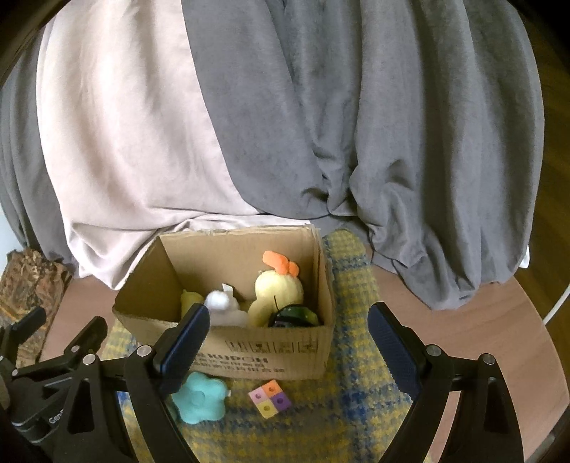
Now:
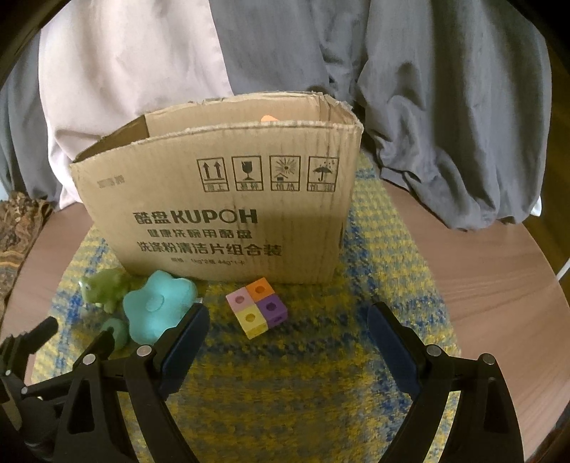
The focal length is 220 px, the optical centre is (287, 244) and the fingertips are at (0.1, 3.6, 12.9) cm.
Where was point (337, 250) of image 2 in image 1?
[324, 360]
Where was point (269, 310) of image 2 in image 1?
[279, 402]
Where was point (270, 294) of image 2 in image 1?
[279, 392]
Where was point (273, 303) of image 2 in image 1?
[281, 398]
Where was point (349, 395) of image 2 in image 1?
[332, 452]
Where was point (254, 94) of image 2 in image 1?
[255, 226]
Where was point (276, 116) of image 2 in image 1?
[276, 250]
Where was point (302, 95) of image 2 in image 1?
[297, 228]
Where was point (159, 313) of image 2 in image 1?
[202, 406]
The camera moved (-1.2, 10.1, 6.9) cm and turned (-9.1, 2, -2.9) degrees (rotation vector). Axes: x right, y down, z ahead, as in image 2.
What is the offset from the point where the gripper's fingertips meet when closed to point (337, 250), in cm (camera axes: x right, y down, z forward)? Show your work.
In image 1: (324, 360)
Lens distortion: too large to triangulate
Depth by eye ≈ 16.9 cm
Right of the camera = (x − centre x) × depth / focal length = (337 − 287) × 16.9 / 220 = 3.8 cm
Down from the camera = (y − centre y) × depth / focal length = (250 − 244) × 16.9 / 220 = 0.5 cm
Offset = (right, down, depth) − fingertips = (3.8, 0.5, 16.9) − (0.1, 3.6, 12.9) = (3.7, -3.1, 4.0) cm
Would closing now pinch that exact spot? no
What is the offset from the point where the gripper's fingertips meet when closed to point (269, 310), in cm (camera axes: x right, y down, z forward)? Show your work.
In image 1: (279, 402)
Lens distortion: too large to triangulate
Depth by eye ≈ 17.1 cm
Right of the camera ≈ -1.5 cm
Down from the camera ≈ 5.3 cm
Offset = (right, down, depth) − fingertips = (-1.5, 5.3, 17.1) − (0.1, 3.6, 12.9) = (-1.6, 1.7, 4.2) cm
Would closing now pinch that exact spot? no
